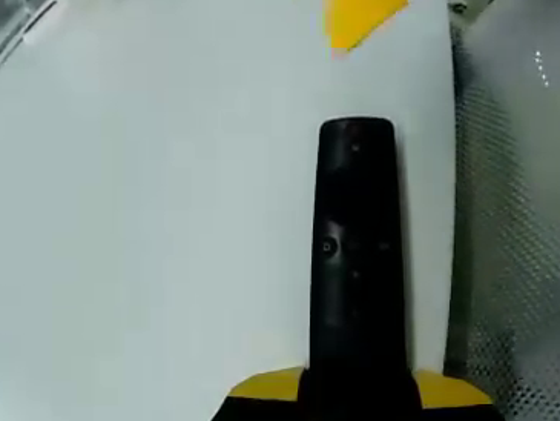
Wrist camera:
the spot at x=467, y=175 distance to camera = 15.3 cm
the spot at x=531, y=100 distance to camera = 11.6 cm
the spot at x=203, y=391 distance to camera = 13.3 cm
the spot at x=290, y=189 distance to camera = 16.1 cm
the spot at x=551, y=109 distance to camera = 10.4 cm
